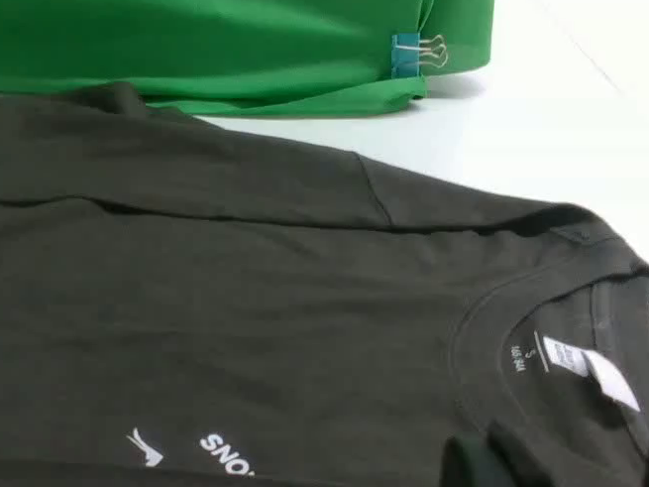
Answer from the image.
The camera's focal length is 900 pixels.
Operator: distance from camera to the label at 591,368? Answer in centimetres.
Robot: It's about 41.8 centimetres away.
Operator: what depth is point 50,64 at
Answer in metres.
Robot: About 0.653 metres from the camera.
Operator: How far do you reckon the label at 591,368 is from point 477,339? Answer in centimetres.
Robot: Somewhere around 5.1 centimetres.
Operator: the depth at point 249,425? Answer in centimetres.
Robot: Roughly 36.9 centimetres from the viewpoint.
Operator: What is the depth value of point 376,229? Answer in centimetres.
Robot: Around 51.8 centimetres.
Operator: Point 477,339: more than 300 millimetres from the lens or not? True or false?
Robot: True.
